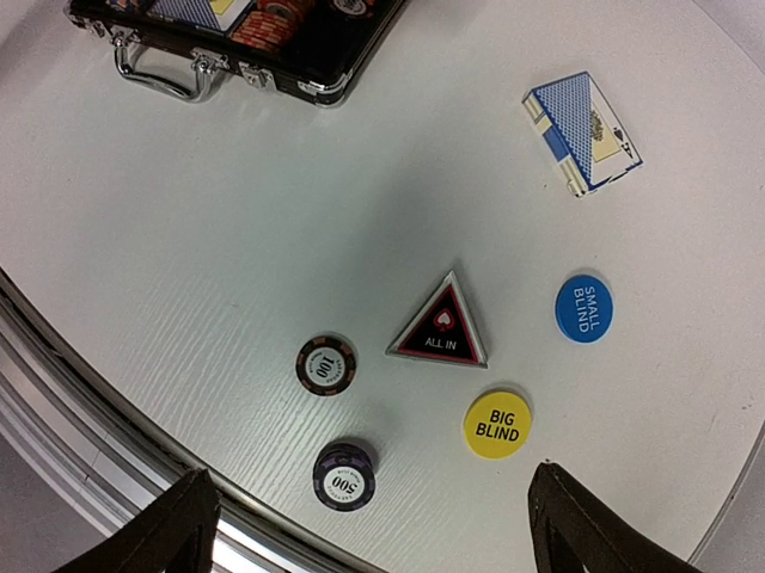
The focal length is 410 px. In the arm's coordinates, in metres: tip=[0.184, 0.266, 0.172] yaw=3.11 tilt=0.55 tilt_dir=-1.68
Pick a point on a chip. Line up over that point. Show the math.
Chip: at (325, 364)
Where the gripper would land: (359, 387)
Offset right in the picture ≈ -0.023 m
Offset up in the picture ≈ 0.016 m
Picture right, in the arm's axes = (cos(yaw), sin(yaw)) = (cos(3.11), sin(3.11)) = (-1.000, 0.032)
Picture up, in the arm's axes = (-sin(yaw), cos(yaw)) = (-0.032, -1.000)
Move = offset right · picture right + offset up · picture up = -0.023 · (-1.000, 0.032) + 0.016 · (-0.032, -1.000) = (0.022, -0.017) m
Target = tip + move = (0.184, 0.266) + (0.022, -0.017) = (0.206, 0.249) m
Length of the move = √(0.022² + (-0.017)²) = 0.028 m
Already lined up (within 0.02 m)? 0.028 ≥ 0.02, so no
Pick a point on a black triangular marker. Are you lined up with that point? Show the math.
Black triangular marker: at (439, 334)
Where the gripper would land: (359, 387)
Offset right in the picture ≈ 0.053 m
Offset up in the picture ≈ 0.035 m
Picture right, in the arm's axes = (cos(yaw), sin(yaw)) = (cos(3.11), sin(3.11)) = (-1.000, 0.032)
Picture up, in the arm's axes = (-sin(yaw), cos(yaw)) = (-0.032, -1.000)
Move = offset right · picture right + offset up · picture up = 0.053 · (-1.000, 0.032) + 0.035 · (-0.032, -1.000) = (-0.054, -0.033) m
Target = tip + move = (0.184, 0.266) + (-0.054, -0.033) = (0.130, 0.233) m
Length of the move = √((-0.054)² + (-0.033)²) = 0.063 m
Lined up (within 0.02 m)? 0.063 ≥ 0.02, so no
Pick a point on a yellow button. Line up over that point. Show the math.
Yellow button: at (497, 420)
Where the gripper would land: (359, 387)
Offset right in the picture ≈ 0.095 m
Offset up in the picture ≈ -0.028 m
Picture right, in the arm's axes = (cos(yaw), sin(yaw)) = (cos(3.11), sin(3.11)) = (-1.000, 0.032)
Picture up, in the arm's axes = (-sin(yaw), cos(yaw)) = (-0.032, -1.000)
Move = offset right · picture right + offset up · picture up = 0.095 · (-1.000, 0.032) + (-0.028) · (-0.032, -1.000) = (-0.094, 0.031) m
Target = tip + move = (0.184, 0.266) + (-0.094, 0.031) = (0.090, 0.297) m
Length of the move = √((-0.094)² + 0.031²) = 0.099 m
Already lined up (within 0.02 m)? 0.099 ≥ 0.02, so no
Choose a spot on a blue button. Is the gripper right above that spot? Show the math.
Blue button: at (582, 305)
Where the gripper would land: (359, 387)
Offset right in the picture ≈ 0.165 m
Offset up in the picture ≈ 0.051 m
Picture right, in the arm's axes = (cos(yaw), sin(yaw)) = (cos(3.11), sin(3.11)) = (-1.000, 0.032)
Picture up, in the arm's axes = (-sin(yaw), cos(yaw)) = (-0.032, -1.000)
Move = offset right · picture right + offset up · picture up = 0.165 · (-1.000, 0.032) + 0.051 · (-0.032, -1.000) = (-0.167, -0.046) m
Target = tip + move = (0.184, 0.266) + (-0.167, -0.046) = (0.017, 0.220) m
Length of the move = √((-0.167)² + (-0.046)²) = 0.173 m
Lined up (within 0.02 m)? 0.173 ≥ 0.02, so no
